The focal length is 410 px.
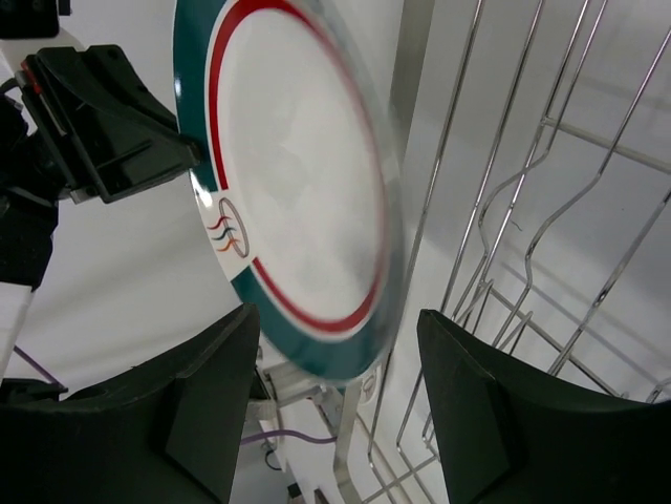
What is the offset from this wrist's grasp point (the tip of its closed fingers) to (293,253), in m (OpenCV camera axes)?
(-0.023, -0.023, 0.067)

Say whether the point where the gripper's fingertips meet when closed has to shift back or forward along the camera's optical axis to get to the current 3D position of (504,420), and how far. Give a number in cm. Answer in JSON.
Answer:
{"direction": "back", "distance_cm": 7.9}

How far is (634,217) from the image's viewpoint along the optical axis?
204 millimetres

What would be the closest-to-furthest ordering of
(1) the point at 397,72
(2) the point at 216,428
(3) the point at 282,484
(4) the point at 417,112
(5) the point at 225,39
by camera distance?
(2) the point at 216,428, (1) the point at 397,72, (5) the point at 225,39, (4) the point at 417,112, (3) the point at 282,484

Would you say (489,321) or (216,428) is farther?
(489,321)

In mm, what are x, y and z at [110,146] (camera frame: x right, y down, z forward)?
(-158, -75, 278)

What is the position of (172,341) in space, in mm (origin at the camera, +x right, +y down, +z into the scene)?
(-411, 204, 989)

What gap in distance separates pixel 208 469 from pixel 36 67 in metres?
0.291

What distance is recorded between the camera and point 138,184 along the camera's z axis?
0.925ft

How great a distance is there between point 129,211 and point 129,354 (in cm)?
39.0

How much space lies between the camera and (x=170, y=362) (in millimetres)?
92

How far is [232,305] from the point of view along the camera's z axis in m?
1.009

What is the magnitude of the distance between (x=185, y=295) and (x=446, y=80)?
0.785m

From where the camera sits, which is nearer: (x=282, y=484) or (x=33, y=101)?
(x=33, y=101)

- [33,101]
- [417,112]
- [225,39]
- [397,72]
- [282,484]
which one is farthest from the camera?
[282,484]

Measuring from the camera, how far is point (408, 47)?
0.539 feet

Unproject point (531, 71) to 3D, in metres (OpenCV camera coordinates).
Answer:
(0.108, -0.107, 0.236)

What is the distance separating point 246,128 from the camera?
0.213 meters

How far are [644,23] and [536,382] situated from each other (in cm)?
19.3

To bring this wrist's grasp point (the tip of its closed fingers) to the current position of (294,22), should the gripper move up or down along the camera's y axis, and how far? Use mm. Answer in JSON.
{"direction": "up", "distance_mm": 105}

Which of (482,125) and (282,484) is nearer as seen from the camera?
(482,125)

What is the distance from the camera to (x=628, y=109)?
195 mm

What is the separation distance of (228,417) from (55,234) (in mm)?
762

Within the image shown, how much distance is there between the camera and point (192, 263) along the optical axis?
87.1 centimetres

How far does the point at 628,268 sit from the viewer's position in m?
0.212

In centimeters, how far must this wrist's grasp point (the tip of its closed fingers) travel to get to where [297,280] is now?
7.2

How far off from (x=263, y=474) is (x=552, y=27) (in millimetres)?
1638
